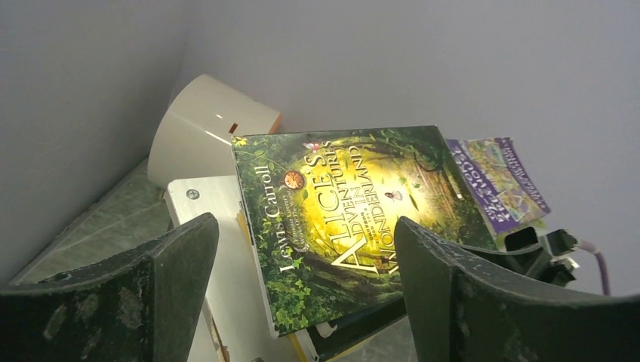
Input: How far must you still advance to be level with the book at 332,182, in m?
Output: 0.088
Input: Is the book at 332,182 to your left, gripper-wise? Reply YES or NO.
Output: NO
